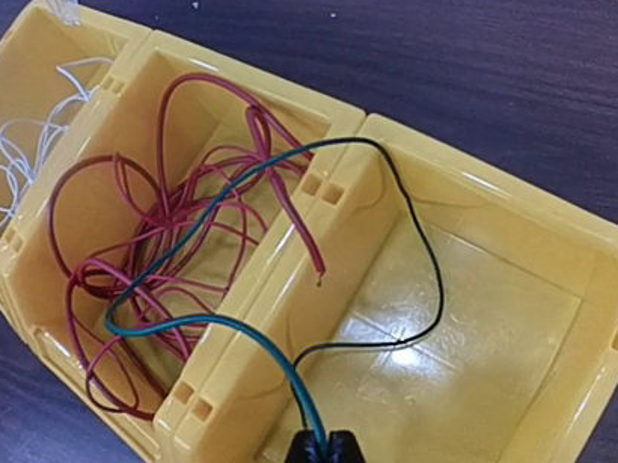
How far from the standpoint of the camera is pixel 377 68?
278 mm

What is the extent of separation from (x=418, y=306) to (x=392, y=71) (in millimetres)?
131

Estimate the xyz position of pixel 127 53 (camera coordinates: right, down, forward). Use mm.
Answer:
(-89, -85, 228)

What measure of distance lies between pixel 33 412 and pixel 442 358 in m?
0.246

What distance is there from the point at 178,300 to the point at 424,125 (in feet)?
0.525

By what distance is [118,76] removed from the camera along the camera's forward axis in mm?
226

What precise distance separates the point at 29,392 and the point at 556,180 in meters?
0.331

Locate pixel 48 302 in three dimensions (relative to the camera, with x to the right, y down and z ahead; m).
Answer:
(-0.131, 0.038, 0.235)

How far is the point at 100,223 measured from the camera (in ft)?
0.802

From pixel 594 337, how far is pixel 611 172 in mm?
105

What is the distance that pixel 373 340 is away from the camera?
236mm

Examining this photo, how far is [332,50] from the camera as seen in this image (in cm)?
29.0

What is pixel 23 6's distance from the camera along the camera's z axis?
0.403m

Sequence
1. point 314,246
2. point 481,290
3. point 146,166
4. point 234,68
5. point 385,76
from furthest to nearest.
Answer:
point 385,76, point 146,166, point 481,290, point 234,68, point 314,246

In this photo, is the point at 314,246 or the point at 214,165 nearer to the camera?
the point at 314,246

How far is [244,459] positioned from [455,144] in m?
0.187

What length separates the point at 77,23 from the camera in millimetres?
251

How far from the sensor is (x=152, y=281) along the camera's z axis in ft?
0.878

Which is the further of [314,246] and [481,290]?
[481,290]

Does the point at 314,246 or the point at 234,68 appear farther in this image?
the point at 234,68

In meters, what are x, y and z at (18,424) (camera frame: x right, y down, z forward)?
(-0.186, 0.128, 0.279)

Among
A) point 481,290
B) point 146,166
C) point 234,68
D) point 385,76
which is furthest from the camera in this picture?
point 385,76

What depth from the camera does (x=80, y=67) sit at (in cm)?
28.0
